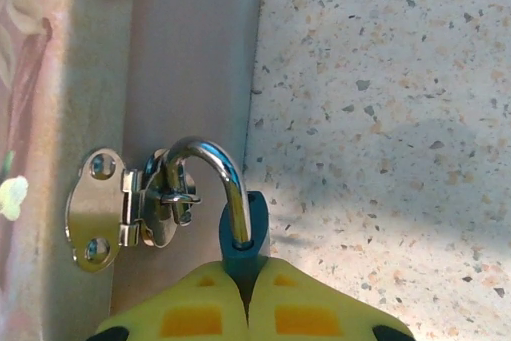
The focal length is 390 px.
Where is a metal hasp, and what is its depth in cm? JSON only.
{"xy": [118, 204], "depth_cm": 7.3}
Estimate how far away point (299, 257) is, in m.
0.135
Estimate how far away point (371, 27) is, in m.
0.129
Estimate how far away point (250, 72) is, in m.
0.143
